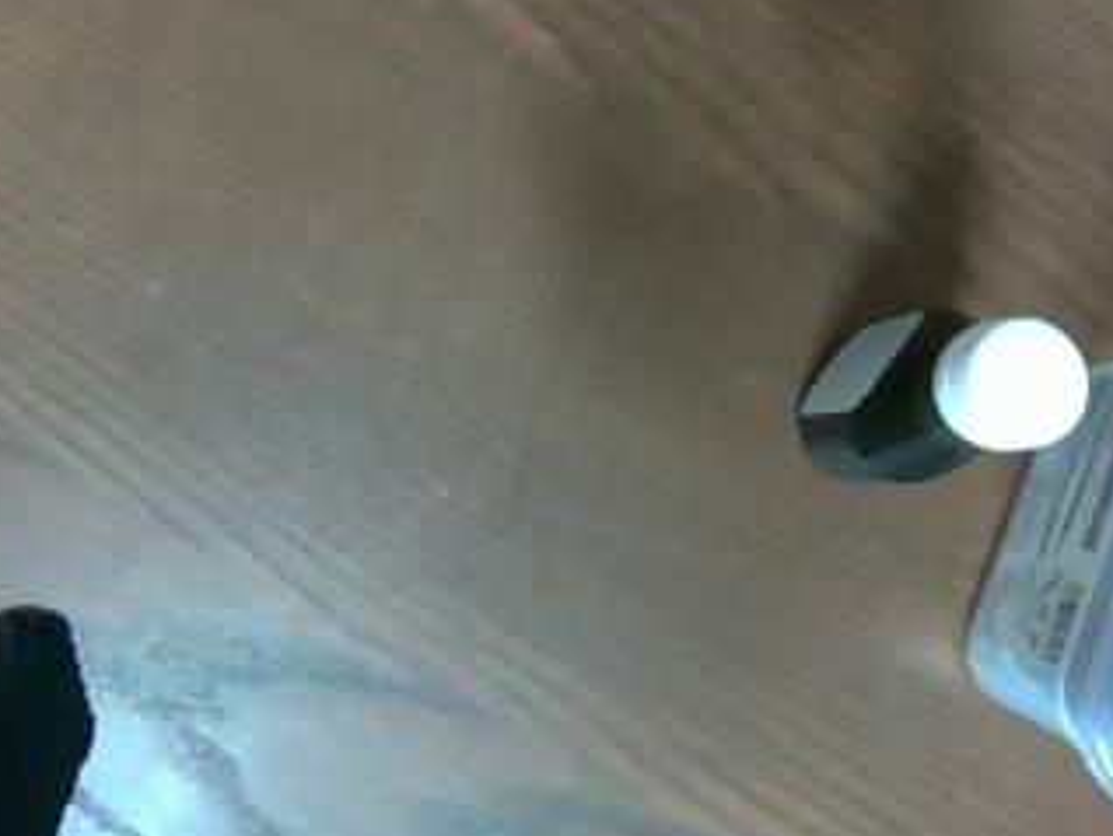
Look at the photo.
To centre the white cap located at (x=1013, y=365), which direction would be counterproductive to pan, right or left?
left

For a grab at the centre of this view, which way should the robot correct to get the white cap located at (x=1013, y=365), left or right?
right

